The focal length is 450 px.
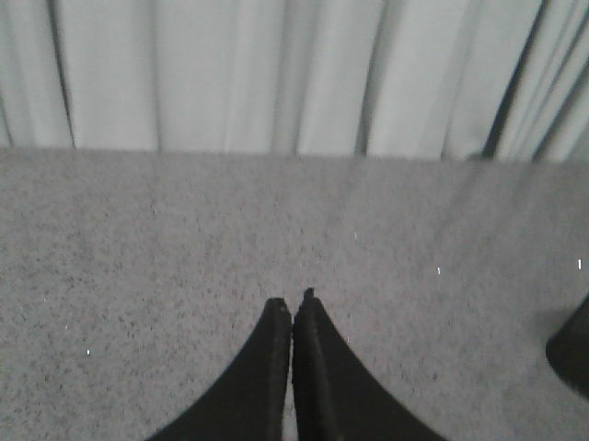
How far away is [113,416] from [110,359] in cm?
4.7

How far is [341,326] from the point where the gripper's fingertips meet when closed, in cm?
31.7

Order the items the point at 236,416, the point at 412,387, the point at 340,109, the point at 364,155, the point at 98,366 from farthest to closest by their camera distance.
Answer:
the point at 364,155 → the point at 340,109 → the point at 412,387 → the point at 98,366 → the point at 236,416

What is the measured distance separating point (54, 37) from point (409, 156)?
50.7cm

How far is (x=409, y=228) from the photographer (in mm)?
562

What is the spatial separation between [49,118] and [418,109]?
0.50 m

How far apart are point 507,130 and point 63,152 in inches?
26.50

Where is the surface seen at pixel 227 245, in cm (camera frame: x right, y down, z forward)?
(-7.2, 4.6, 48.3)

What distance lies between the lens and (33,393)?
0.33 meters

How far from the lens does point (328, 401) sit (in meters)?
0.07

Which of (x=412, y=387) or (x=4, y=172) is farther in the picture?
(x=4, y=172)

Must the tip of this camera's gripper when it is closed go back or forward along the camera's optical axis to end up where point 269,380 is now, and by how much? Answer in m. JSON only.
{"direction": "back", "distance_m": 0.040}

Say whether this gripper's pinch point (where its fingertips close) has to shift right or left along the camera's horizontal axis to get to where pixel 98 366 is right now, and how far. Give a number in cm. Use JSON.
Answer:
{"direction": "left", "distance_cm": 15.1}

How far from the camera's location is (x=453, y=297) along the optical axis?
1.561 ft

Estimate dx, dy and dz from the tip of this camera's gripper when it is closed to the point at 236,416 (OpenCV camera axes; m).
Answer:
(-0.008, -0.002, -0.050)

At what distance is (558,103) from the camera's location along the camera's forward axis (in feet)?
2.48

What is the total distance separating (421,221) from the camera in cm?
57.8

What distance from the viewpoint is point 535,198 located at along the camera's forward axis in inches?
26.50

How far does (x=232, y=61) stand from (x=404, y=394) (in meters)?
0.42

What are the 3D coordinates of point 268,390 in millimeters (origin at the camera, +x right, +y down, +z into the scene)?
(-4, 30, 74)

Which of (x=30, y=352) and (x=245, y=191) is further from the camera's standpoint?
(x=245, y=191)

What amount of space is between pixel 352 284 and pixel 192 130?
1.052 feet

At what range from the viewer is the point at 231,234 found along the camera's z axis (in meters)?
0.50

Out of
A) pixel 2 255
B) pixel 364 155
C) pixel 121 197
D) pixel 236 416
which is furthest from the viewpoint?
pixel 364 155

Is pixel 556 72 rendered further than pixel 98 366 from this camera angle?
Yes

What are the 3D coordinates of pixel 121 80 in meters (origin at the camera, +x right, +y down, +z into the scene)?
(-0.208, -0.147, 0.549)

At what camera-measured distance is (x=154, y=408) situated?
13.07 inches
